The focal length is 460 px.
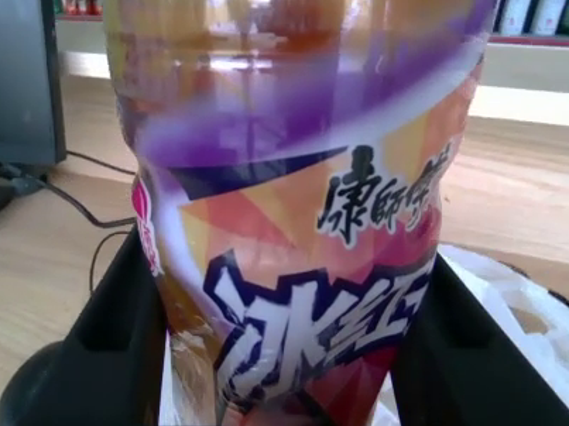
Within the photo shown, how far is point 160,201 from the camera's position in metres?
0.069

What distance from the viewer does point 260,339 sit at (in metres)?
0.076

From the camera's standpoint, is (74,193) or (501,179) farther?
(74,193)

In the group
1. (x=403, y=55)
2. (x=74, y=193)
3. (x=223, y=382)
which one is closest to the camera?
(x=403, y=55)

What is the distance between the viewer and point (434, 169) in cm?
7.1

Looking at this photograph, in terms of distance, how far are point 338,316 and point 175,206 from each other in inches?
1.23

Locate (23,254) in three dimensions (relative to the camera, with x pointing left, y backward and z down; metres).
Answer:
(0.249, -0.418, 0.040)

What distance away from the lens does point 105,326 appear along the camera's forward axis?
0.276 ft

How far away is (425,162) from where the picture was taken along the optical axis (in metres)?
0.069

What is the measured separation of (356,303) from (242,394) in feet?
0.093

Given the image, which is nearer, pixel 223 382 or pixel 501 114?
pixel 223 382

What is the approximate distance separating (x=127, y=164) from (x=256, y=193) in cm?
49.6

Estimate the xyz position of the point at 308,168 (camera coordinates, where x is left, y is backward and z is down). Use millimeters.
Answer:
(-3, -62, -6)

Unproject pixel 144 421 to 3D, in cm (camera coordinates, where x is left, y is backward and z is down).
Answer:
(2.3, -7.3, 3.4)

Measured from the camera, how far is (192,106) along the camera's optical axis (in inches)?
2.35

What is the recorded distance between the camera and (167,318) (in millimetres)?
93

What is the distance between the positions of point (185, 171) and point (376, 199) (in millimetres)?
27

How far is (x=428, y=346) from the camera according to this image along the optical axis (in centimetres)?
8.2

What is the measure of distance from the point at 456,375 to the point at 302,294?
0.093 feet

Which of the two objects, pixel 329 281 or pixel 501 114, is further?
pixel 501 114

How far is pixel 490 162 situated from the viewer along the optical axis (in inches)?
16.60

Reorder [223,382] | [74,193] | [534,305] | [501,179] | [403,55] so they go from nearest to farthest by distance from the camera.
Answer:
[403,55], [223,382], [534,305], [501,179], [74,193]
